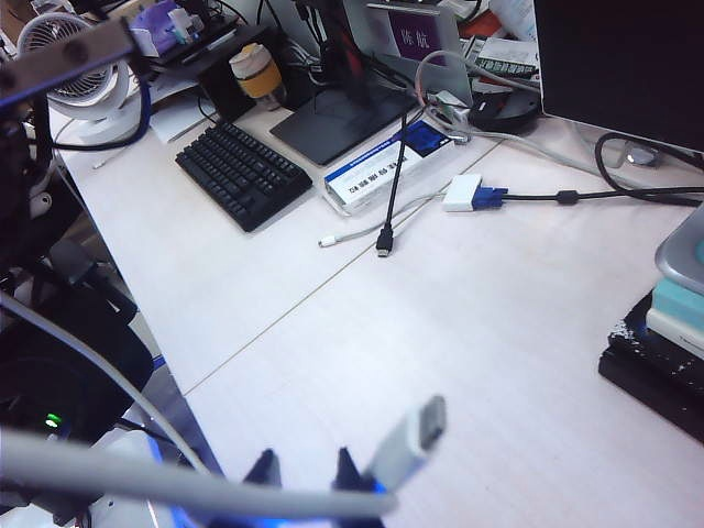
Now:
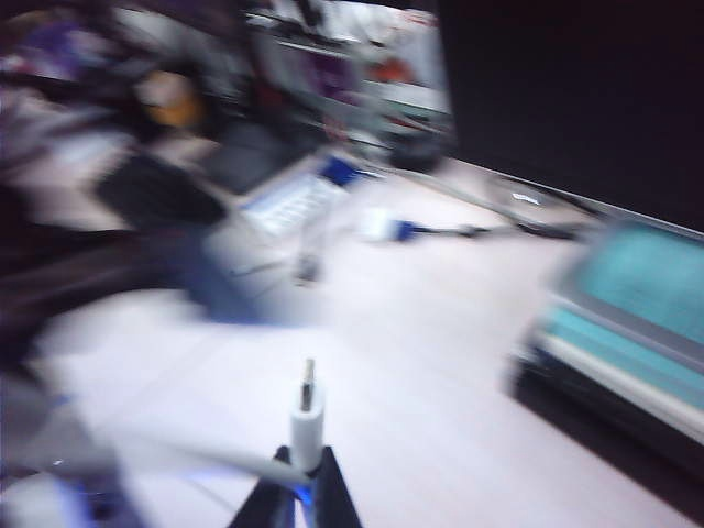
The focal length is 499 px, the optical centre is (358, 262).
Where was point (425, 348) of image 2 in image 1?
[512, 322]
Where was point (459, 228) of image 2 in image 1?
[553, 194]
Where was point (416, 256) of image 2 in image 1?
[505, 226]
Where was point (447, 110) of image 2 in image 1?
[540, 63]
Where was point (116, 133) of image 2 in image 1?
[205, 109]
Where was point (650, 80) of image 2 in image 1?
out of view
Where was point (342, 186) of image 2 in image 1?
[428, 153]
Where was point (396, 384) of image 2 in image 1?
[480, 359]
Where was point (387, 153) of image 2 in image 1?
[475, 115]
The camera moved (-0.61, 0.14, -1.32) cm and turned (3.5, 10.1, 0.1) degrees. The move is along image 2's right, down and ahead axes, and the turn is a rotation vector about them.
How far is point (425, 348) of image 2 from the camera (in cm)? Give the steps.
Match in image 1: (512, 322)
Lens distortion: small
With the camera's turn undone = (512, 322) rotated by (-3.5, -10.1, -0.1) degrees = (421, 350)
Shift in x = 421 - 425 = -4 px, too small to triangulate
Depth ~ 54.9 cm
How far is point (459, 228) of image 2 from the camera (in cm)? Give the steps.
Match in image 1: (553, 194)
Lens distortion: small
With the camera's turn undone = (553, 194) rotated by (-3.5, -10.1, -0.1) degrees = (456, 227)
Shift in x = 456 - 459 = -3 px, too small to triangulate
Depth ~ 67.3 cm
